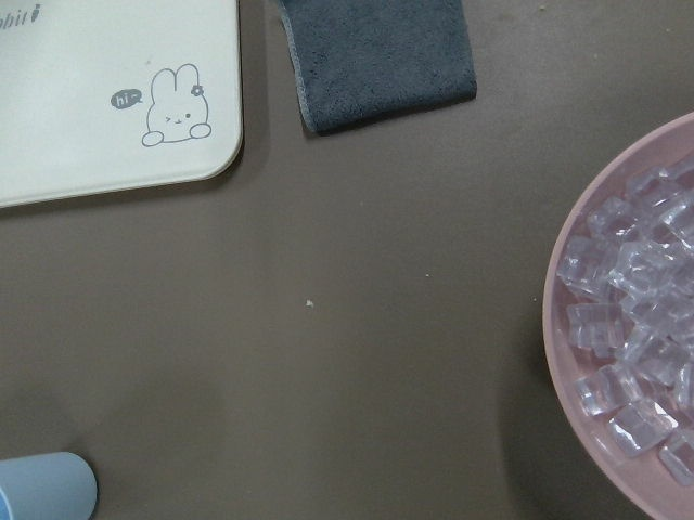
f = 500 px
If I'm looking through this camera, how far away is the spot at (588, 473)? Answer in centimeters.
about 30.1 centimeters

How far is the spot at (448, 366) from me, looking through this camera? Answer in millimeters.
about 328 millimeters

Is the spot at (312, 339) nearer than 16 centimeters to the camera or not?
no

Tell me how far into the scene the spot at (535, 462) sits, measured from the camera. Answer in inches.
about 12.2 inches

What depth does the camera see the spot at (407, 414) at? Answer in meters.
about 0.330 meters

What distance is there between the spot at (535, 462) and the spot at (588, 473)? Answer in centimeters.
about 3.1 centimeters

